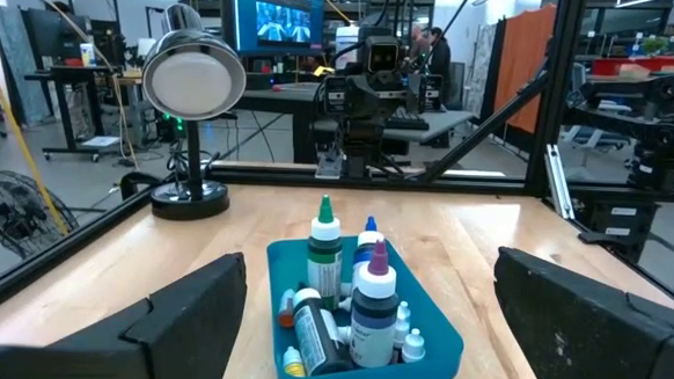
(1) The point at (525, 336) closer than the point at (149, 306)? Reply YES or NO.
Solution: NO.
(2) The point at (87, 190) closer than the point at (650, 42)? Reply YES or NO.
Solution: YES.
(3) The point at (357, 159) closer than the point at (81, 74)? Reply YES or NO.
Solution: YES.
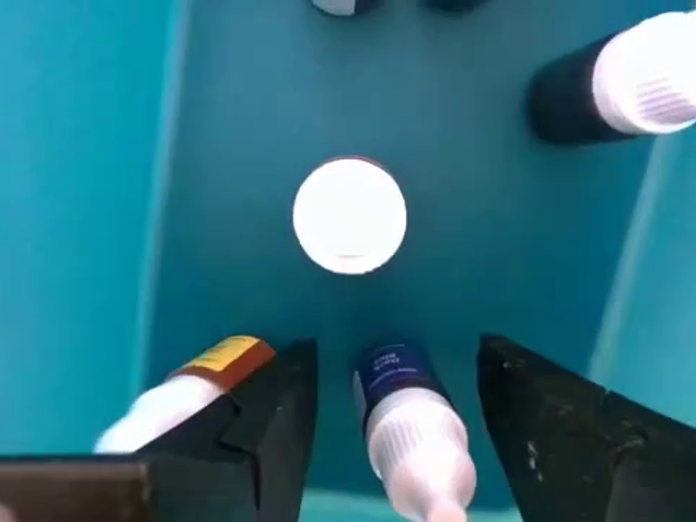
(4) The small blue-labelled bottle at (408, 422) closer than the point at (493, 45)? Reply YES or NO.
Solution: YES.
